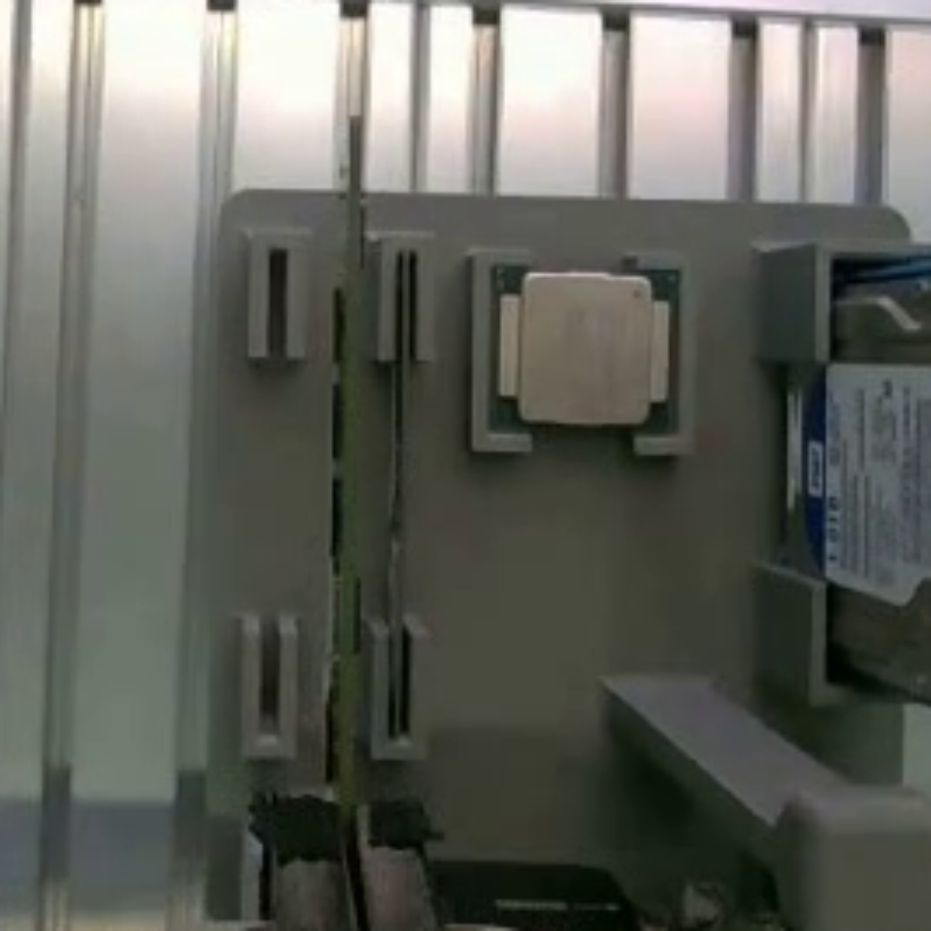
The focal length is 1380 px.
<question>Ignore everything else; how wide is the square silver processor at (x=593, y=348)? Give it in m. A rough figure will do.</question>
<answer>Around 0.05 meters, I'd say.</answer>
<question>Tell me the distance from the viewpoint to the square silver processor at (x=593, y=348). Give it in m. A rough figure will do.</question>
<answer>Depth: 0.39 meters.</answer>
